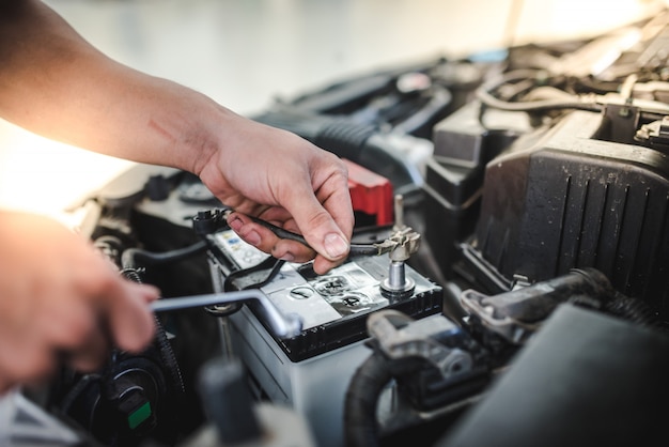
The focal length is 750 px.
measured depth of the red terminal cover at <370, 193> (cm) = 60.8
